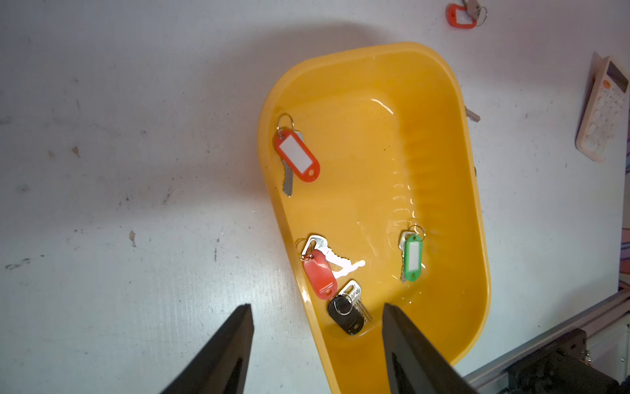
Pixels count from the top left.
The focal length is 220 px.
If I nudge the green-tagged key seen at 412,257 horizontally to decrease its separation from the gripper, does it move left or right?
left
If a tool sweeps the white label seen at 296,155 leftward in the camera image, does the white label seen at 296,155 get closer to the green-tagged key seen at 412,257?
no
